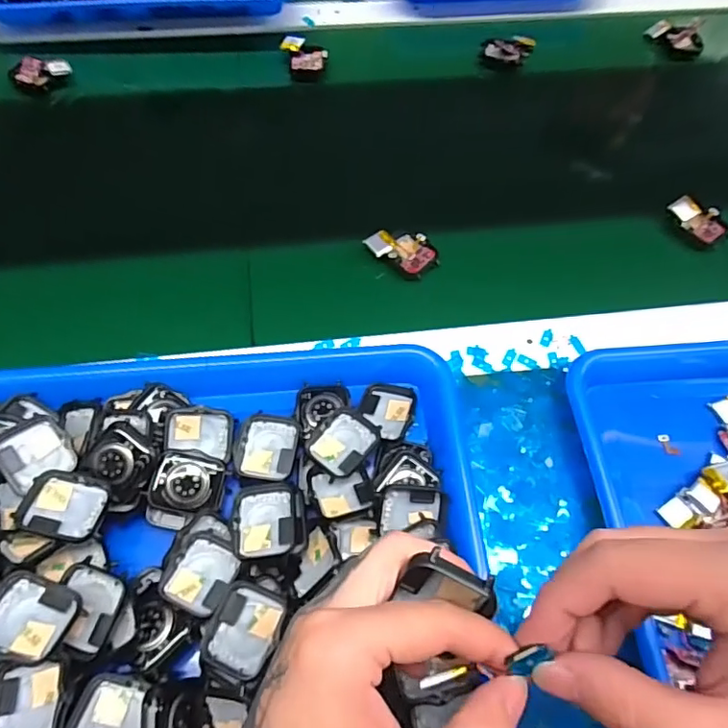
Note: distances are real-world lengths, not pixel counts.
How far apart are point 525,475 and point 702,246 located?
0.269 m

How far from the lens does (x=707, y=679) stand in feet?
0.551

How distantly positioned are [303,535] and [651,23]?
65.6 cm

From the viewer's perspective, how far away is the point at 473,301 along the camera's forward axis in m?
0.559

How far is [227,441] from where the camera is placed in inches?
14.10

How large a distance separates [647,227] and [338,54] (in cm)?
36.5

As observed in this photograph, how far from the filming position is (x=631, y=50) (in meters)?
0.606

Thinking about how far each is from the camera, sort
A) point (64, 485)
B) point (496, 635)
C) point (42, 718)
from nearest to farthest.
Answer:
point (496, 635), point (42, 718), point (64, 485)

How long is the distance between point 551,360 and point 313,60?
386mm

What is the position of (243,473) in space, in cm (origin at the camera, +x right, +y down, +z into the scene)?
(-7.7, 6.9, 34.1)

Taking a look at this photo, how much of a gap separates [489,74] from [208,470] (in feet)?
1.651

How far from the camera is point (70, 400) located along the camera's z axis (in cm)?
35.8

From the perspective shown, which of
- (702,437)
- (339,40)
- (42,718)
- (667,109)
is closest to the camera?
(42,718)

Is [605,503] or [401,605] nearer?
[401,605]

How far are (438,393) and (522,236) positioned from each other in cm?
24.2

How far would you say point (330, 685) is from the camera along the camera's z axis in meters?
0.167

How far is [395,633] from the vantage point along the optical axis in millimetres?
179

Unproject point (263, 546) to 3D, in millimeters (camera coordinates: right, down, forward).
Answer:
(-58, 107, 312)

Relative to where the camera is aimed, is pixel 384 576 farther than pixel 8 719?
No

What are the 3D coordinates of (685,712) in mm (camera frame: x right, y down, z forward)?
(98, 107, 164)

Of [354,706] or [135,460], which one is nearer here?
[354,706]

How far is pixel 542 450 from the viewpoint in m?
0.373

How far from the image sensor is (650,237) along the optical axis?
18.80 inches
